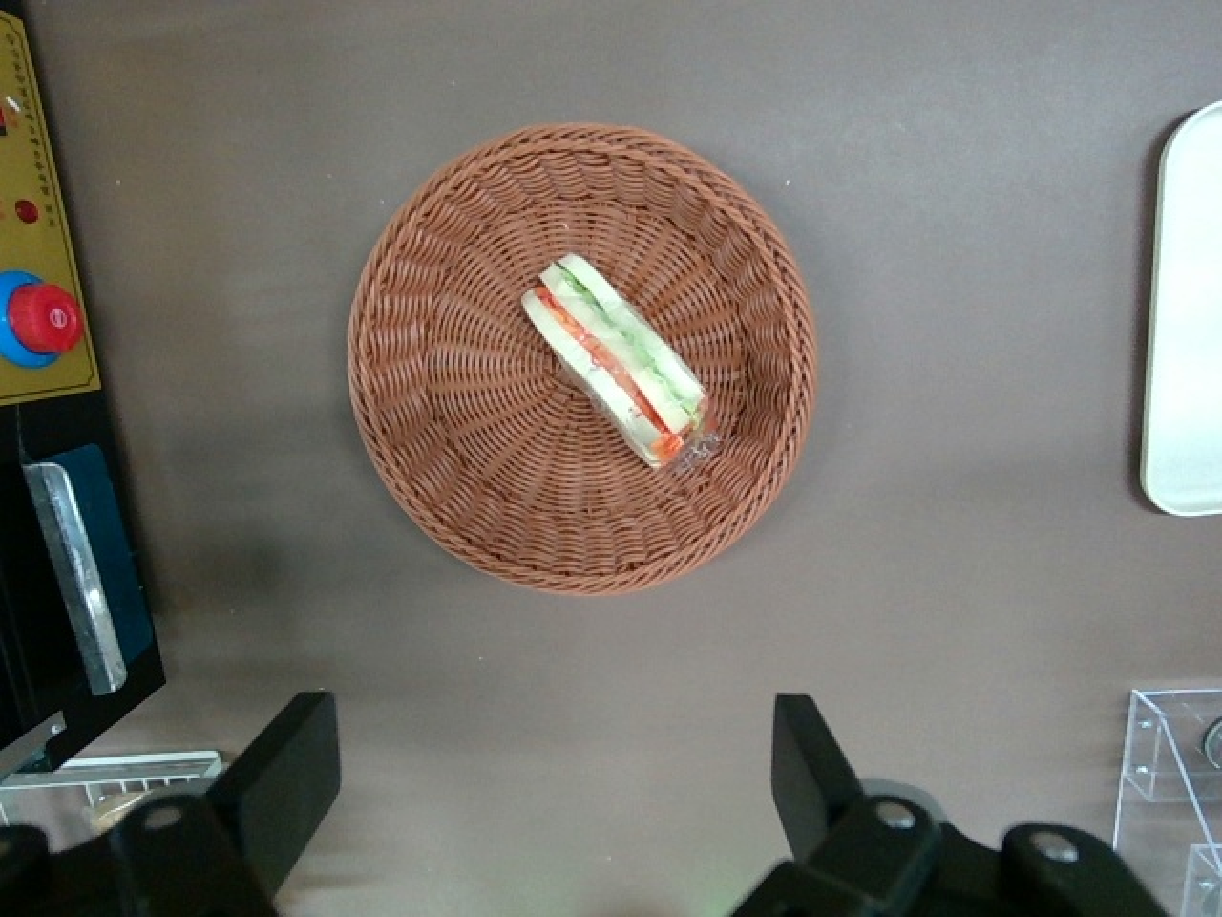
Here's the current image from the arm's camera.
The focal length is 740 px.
nearest to cam (the round reddish-brown woven basket|the sandwich) = The sandwich
breadth of the round reddish-brown woven basket = 11 inches
the cream rectangular tray range from camera = 19 inches
